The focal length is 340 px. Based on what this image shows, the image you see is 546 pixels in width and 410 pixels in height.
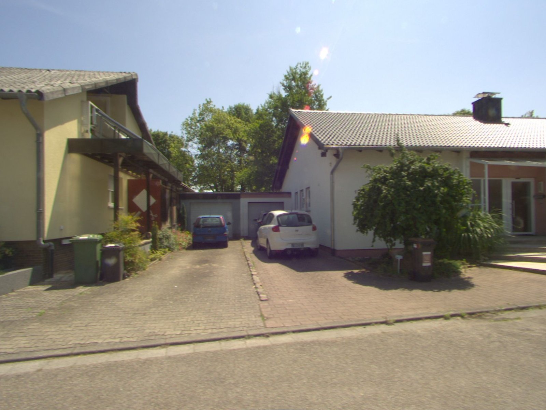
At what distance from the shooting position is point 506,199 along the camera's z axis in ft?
40.7

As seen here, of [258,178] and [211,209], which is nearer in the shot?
[211,209]

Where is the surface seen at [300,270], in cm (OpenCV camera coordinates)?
(74, 169, 899)

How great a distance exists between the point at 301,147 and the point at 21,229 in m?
12.6

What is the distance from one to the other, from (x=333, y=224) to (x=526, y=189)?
321 inches

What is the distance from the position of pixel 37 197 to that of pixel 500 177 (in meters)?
14.7

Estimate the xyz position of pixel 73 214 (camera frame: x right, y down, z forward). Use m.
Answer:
(-5.57, 0.26, 9.46)

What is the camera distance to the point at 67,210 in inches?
360

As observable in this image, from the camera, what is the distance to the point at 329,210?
12304 millimetres

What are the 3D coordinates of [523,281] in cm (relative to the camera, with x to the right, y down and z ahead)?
(552, 162, 724)

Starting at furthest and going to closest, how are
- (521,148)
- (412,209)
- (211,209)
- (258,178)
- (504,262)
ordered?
(258,178) → (211,209) → (521,148) → (504,262) → (412,209)

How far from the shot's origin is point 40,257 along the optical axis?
8.14 m

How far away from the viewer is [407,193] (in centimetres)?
775

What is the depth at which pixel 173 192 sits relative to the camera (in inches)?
679

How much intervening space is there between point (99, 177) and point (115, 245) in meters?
4.47

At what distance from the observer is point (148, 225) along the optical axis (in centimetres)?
1303

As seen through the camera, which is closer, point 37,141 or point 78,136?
point 37,141

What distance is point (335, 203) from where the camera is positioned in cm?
1158

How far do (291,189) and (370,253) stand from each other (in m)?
9.57

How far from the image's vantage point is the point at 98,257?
7.83 m

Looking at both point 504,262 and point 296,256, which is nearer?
point 504,262

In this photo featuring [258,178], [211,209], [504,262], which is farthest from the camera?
[258,178]

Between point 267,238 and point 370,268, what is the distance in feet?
12.7
